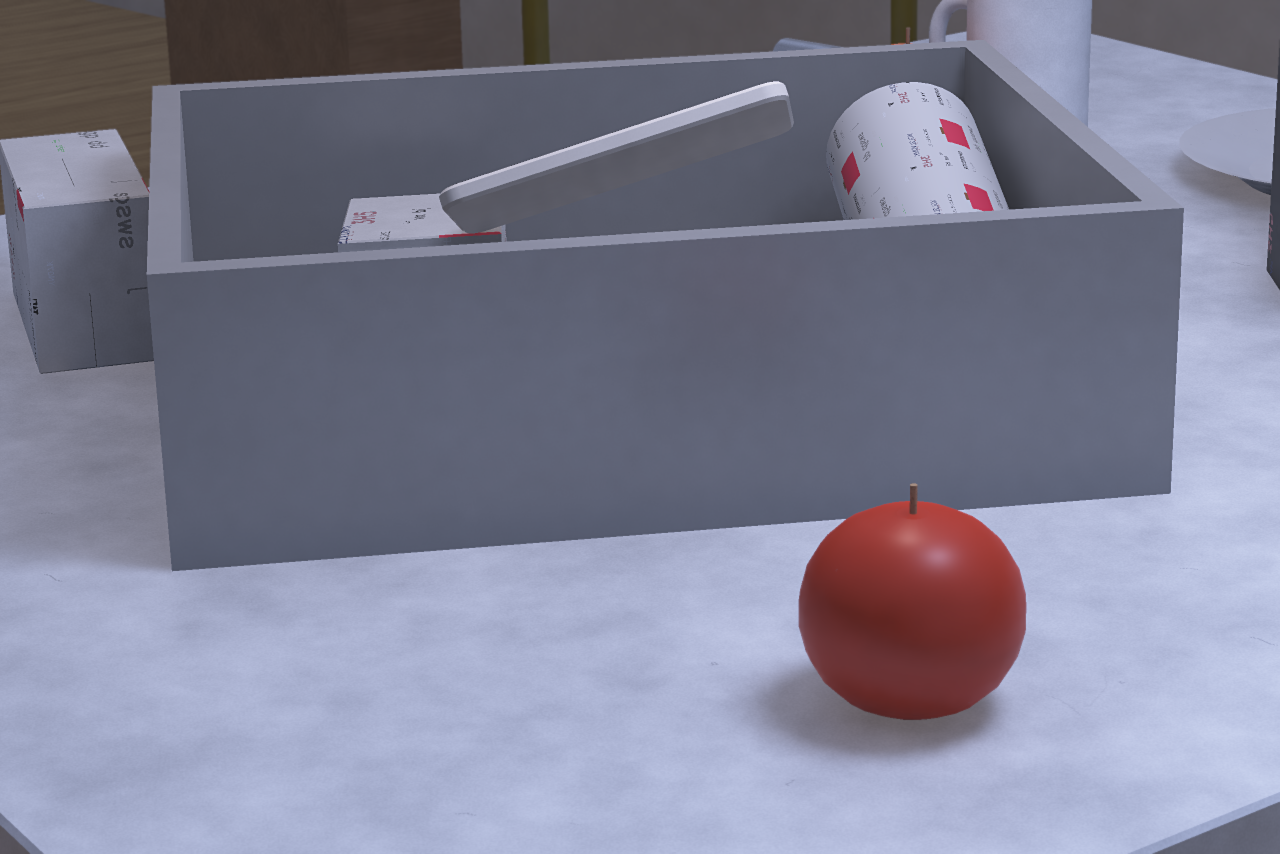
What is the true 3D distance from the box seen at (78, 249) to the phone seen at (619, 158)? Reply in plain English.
They're about 0.29 m apart.
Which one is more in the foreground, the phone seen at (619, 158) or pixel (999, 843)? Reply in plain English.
Pixel (999, 843) is the nearer one.
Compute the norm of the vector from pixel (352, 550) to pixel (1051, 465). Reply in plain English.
It comes to 0.28 m.
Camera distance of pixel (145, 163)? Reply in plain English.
4.58 m or so.
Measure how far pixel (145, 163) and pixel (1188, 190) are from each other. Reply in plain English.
That's roughly 3.21 m.
